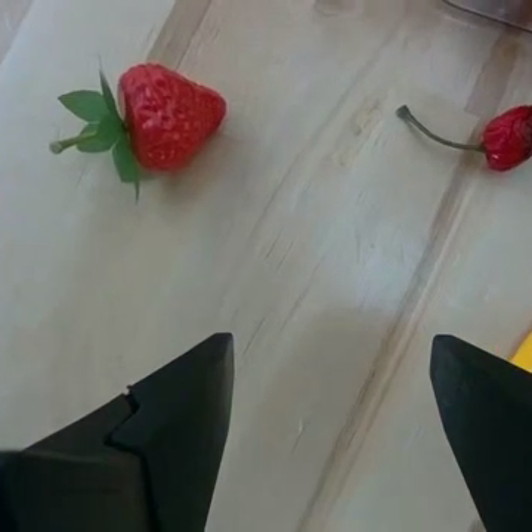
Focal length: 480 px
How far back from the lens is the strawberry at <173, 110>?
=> It's about 14.1 centimetres away.
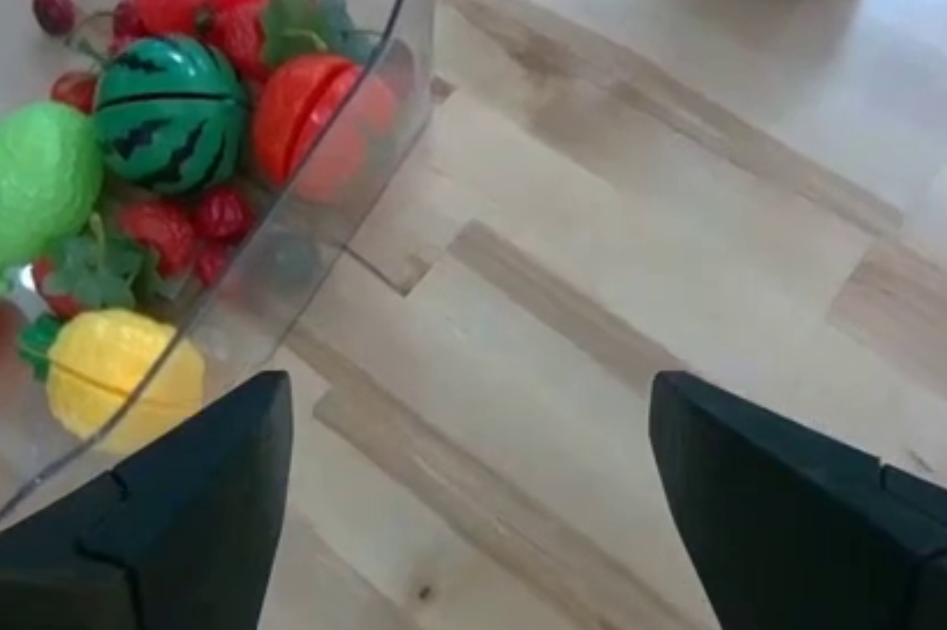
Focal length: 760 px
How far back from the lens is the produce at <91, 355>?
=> It's about 25.3 centimetres away.
